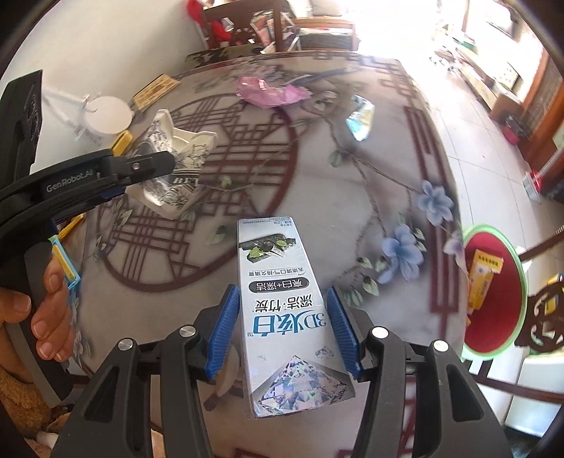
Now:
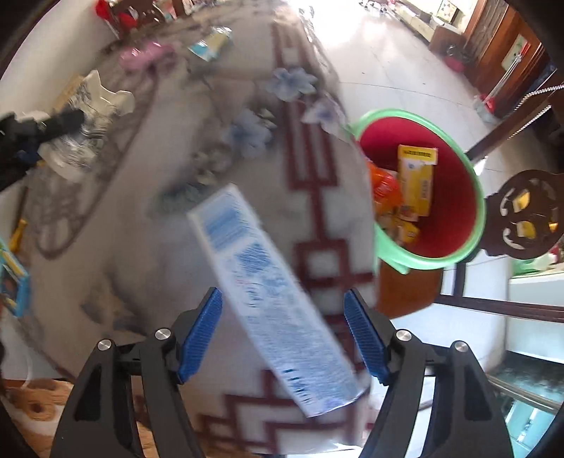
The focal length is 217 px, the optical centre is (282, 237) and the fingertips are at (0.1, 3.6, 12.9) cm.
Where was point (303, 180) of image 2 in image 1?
[439, 305]
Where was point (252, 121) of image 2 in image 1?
[410, 240]
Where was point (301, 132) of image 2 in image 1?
[442, 261]
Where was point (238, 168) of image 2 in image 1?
[396, 283]
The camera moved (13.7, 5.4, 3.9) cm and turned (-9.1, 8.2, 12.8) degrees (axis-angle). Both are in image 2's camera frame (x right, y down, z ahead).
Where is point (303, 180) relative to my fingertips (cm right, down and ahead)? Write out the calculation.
Same point in image 1: (439, 305)
Lens distortion: too large to triangulate
Estimated depth ≈ 17.7 cm
Right of the camera ≈ 1.8 cm
Down from the camera ≈ -4.8 cm
From the fingertips = (right, down, depth) − fingertips = (1.8, -4.8, 17.7) − (0.1, 3.6, 12.9) = (1.7, -8.4, 4.8) cm
If I closed now, would that point be between the fingertips? no
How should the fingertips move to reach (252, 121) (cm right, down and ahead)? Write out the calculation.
Same point in image 1: (410, 240)
Lens distortion: too large to triangulate
Estimated depth ≈ 19.4 cm
Right of the camera ≈ -3.0 cm
Down from the camera ≈ -11.6 cm
From the fingertips = (right, down, depth) − fingertips = (-3.0, -11.6, 19.4) − (0.1, 3.6, 12.9) = (-3.1, -15.2, 6.5) cm
If I closed now, would that point be between the fingertips? no
